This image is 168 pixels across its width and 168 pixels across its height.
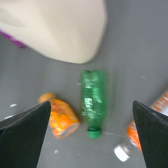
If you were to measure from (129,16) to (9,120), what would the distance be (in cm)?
39.2

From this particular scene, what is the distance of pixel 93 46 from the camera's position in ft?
1.120

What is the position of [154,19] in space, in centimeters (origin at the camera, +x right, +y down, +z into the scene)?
(18.7, -17.2, 35.0)

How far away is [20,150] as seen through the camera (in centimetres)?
9.0

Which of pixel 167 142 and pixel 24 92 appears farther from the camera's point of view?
pixel 24 92

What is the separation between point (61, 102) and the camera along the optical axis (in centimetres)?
35.8

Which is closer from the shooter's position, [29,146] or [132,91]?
[29,146]

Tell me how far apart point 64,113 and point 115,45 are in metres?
0.224

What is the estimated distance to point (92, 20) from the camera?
0.290 meters

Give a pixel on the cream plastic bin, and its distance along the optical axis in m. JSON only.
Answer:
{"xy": [53, 31], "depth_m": 0.225}

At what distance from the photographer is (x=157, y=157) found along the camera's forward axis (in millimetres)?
89

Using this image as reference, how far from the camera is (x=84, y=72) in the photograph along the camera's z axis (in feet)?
1.049

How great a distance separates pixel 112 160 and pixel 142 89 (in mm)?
182

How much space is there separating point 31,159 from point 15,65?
0.425 meters

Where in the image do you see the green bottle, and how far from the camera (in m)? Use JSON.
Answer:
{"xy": [92, 94], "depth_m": 0.308}

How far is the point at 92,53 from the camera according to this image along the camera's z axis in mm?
354

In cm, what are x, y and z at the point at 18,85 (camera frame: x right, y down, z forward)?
(-20.6, 0.5, 44.6)

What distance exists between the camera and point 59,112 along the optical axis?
1.063ft

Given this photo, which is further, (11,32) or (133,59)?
(133,59)
